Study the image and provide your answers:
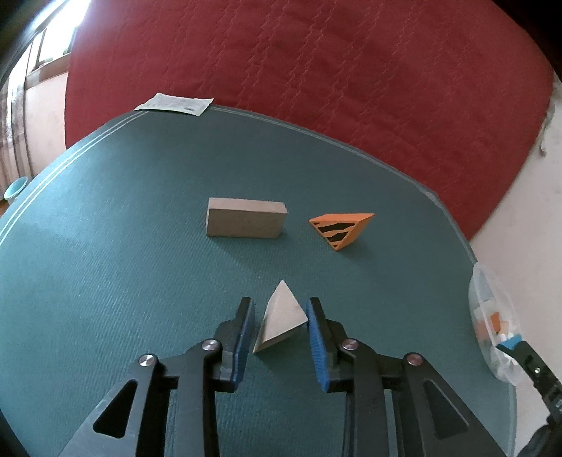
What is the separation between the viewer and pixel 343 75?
1.212 feet

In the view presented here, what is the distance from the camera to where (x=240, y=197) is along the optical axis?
0.206 m

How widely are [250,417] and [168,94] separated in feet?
1.978

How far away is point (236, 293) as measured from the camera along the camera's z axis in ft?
0.453

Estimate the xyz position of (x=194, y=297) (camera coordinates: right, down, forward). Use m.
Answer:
(-0.055, 0.032, 0.126)

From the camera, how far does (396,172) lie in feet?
1.511

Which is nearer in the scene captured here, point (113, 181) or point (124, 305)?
point (124, 305)

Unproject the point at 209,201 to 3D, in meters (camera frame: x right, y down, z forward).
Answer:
(-0.052, -0.032, 0.148)

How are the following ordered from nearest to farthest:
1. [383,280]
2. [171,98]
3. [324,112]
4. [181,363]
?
[181,363]
[383,280]
[171,98]
[324,112]

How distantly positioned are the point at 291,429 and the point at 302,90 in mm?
560

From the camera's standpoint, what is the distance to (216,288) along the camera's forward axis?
5.34 inches

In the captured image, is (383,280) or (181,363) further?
(383,280)

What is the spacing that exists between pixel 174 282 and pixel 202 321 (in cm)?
3.3

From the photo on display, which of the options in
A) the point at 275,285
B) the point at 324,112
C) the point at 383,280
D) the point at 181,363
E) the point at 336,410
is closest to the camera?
the point at 181,363

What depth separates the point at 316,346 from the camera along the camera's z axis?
0.085 meters

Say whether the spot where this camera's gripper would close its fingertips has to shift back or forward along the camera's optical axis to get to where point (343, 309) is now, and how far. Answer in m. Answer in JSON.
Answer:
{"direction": "forward", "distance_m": 0.026}

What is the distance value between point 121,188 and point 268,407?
21.7cm

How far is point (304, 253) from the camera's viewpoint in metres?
0.183

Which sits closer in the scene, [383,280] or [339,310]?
[339,310]

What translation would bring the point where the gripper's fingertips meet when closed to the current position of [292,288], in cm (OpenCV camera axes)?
(0.9, -0.4, 2.4)

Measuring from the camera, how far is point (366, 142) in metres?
0.491

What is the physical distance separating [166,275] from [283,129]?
357 millimetres

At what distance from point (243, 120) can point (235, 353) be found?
0.402 m

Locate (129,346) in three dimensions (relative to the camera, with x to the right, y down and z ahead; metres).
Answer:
(-0.085, 0.056, 0.090)

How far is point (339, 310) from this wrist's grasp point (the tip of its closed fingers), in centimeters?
5.2

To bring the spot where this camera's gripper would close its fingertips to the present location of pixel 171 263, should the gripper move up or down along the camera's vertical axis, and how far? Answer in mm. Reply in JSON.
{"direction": "up", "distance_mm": 23}

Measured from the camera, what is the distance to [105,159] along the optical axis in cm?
18.0
